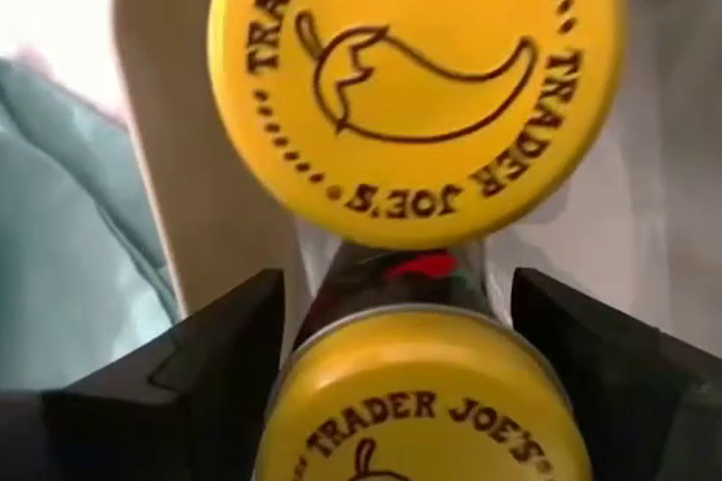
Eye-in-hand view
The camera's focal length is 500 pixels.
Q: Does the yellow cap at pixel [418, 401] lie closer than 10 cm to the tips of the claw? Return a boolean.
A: true
